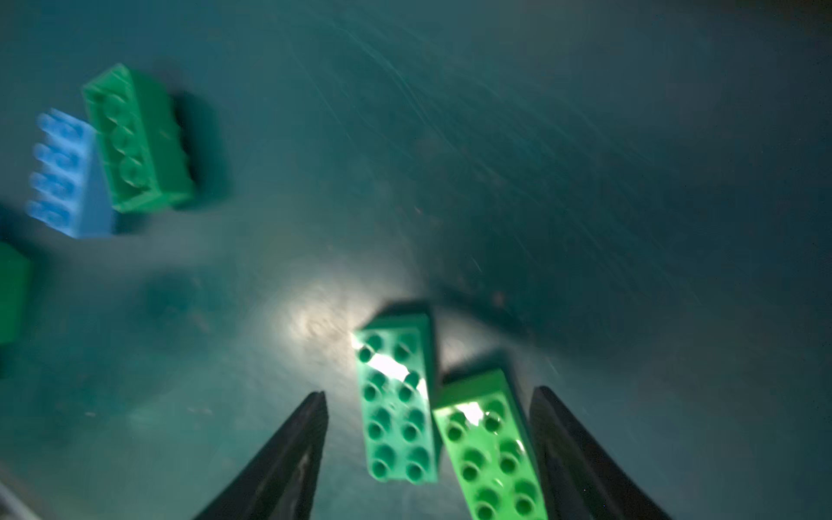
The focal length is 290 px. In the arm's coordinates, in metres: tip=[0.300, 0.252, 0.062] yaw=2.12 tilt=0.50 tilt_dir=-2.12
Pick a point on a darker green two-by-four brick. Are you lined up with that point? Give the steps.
Darker green two-by-four brick: pixel (399, 395)
Where the gripper would land: (433, 361)
Gap right in the image ≈ -0.013 m
Gap up in the image ≈ -0.012 m
Image right, in the arm's axes = (cos(yaw), sin(yaw)) = (cos(2.12), sin(2.12)) = (-0.522, 0.853)
Image up, in the arm's axes = (-sin(yaw), cos(yaw)) = (-0.853, -0.522)
Move = gap right * image right + gap up * image up = -0.013 * (-0.522, 0.853) + (-0.012) * (-0.853, -0.522) = (0.017, -0.005) m
Goal = tip + move = (0.300, 0.252) + (0.017, -0.005) = (0.317, 0.247) m
Distance to move = sqrt(0.017^2 + (-0.005)^2) = 0.018 m
Lined up (within 0.02 m)? 0.018 < 0.02, so yes
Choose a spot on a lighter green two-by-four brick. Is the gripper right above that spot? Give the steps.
Lighter green two-by-four brick: pixel (489, 445)
Where the gripper would land: (433, 361)
Gap right in the image ≈ 0.024 m
Gap up in the image ≈ -0.029 m
Image right, in the arm's axes = (cos(yaw), sin(yaw)) = (cos(2.12), sin(2.12)) = (-0.522, 0.853)
Image up, in the arm's axes = (-sin(yaw), cos(yaw)) = (-0.853, -0.522)
Move = gap right * image right + gap up * image up = 0.024 * (-0.522, 0.853) + (-0.029) * (-0.853, -0.522) = (0.012, 0.036) m
Goal = tip + move = (0.300, 0.252) + (0.012, 0.036) = (0.312, 0.288) m
Distance to move = sqrt(0.012^2 + 0.036^2) = 0.038 m
Lined up (within 0.02 m)? 0.038 >= 0.02, so no
